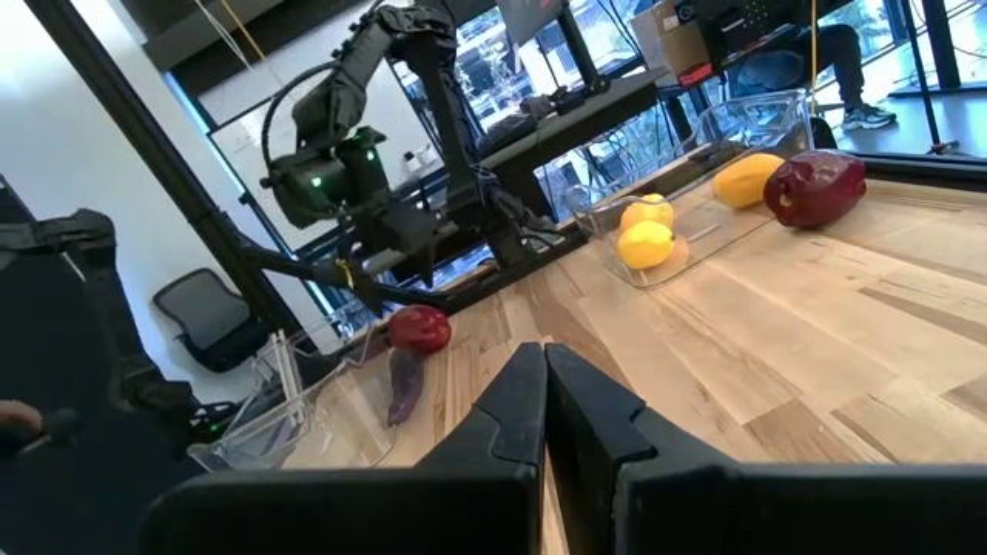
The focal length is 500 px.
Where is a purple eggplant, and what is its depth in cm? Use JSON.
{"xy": [406, 359], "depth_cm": 66.4}
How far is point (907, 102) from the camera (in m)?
2.666
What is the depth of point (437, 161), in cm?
313.0
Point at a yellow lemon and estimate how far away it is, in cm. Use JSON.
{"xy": [645, 244], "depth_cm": 53.8}
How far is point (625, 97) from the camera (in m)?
1.016
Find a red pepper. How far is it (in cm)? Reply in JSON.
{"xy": [818, 187], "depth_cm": 44.6}
